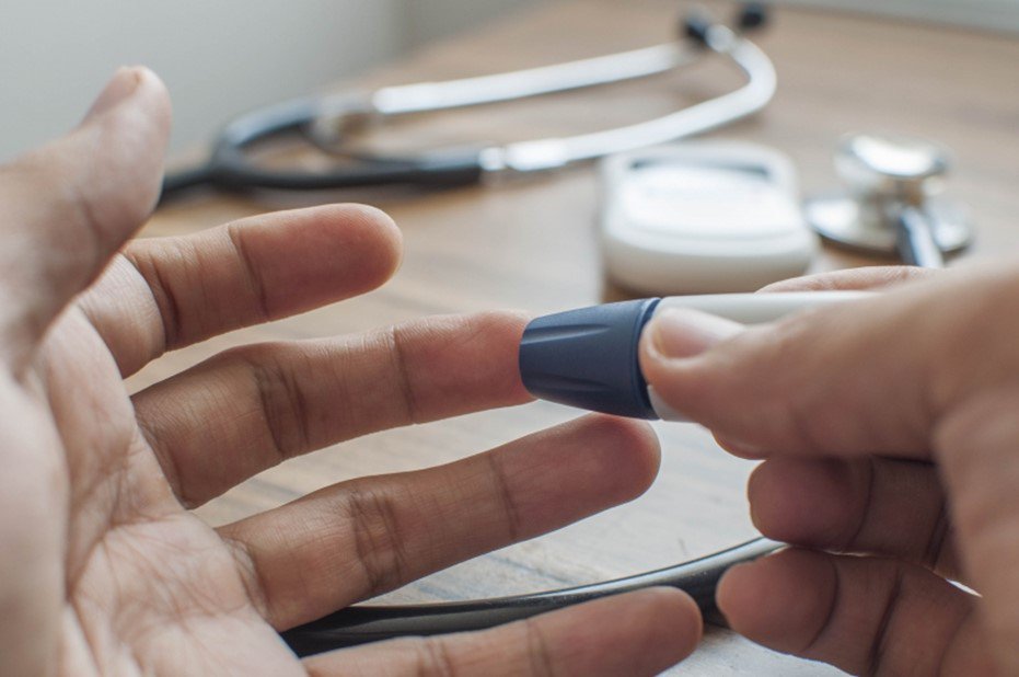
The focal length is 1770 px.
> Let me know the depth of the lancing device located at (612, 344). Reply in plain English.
I'd say 29.6cm.
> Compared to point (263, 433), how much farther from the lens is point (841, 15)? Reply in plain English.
by 31.3cm
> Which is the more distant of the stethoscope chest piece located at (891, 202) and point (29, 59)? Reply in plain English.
Looks like point (29, 59).
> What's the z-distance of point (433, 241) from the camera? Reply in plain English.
Roughly 44.9cm from the viewpoint.
